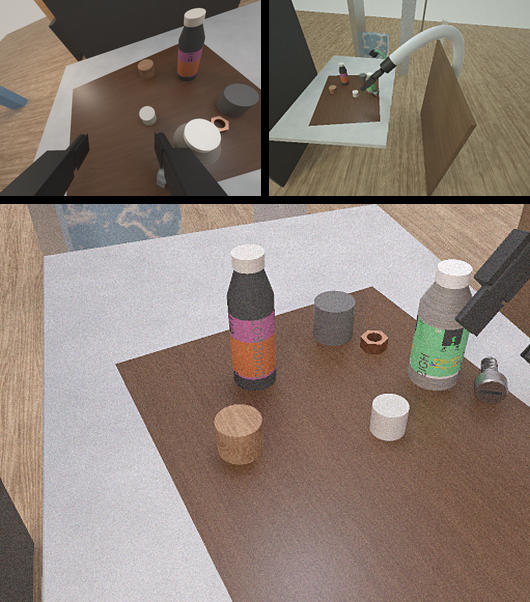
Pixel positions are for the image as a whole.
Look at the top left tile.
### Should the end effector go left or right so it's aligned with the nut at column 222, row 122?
right

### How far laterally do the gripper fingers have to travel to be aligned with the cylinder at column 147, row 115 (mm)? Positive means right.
+47

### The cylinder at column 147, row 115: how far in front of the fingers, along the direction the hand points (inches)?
3.5

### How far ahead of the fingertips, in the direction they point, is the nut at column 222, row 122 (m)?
0.061

